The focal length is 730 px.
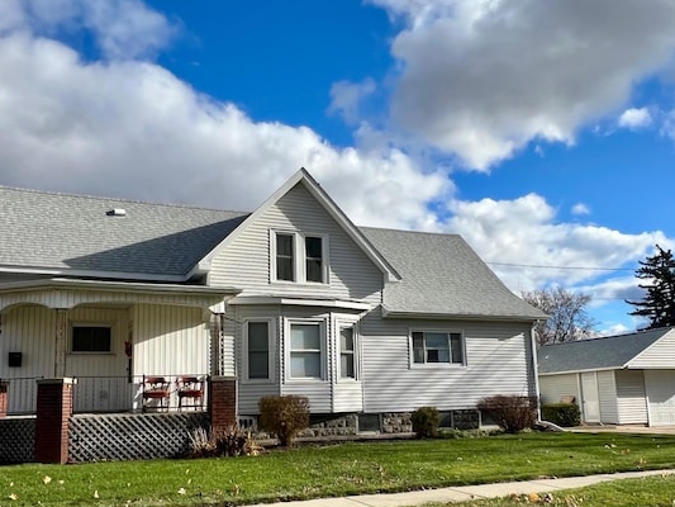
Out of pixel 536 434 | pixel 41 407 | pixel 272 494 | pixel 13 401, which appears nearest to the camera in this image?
pixel 272 494

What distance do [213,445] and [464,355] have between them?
32.6ft

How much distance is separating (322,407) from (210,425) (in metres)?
4.34

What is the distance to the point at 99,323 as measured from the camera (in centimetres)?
1831

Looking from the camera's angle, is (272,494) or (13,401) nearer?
(272,494)

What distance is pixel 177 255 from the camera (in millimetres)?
19713

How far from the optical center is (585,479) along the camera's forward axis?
11667 mm

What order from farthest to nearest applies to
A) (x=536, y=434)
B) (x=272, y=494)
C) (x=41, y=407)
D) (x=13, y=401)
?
(x=536, y=434) → (x=13, y=401) → (x=41, y=407) → (x=272, y=494)

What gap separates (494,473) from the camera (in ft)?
38.9

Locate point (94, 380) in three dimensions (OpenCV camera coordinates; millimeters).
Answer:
(-5948, 3115, 17789)

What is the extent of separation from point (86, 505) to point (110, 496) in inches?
25.3

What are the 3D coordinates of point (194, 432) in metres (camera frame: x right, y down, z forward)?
(-2.96, 3.71, 15.08)

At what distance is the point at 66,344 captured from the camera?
17489mm

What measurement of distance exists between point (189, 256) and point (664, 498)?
44.1ft

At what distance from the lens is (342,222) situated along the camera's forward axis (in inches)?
806

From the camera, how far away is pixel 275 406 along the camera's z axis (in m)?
16.4

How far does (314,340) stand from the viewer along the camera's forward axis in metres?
19.2

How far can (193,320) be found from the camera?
1860 centimetres

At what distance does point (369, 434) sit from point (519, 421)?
16.1 ft

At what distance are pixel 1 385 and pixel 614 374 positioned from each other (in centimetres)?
2507

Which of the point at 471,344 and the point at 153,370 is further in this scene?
the point at 471,344

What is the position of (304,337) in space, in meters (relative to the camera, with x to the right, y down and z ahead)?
(-0.86, 2.20, 19.07)

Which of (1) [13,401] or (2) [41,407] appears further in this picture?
(1) [13,401]
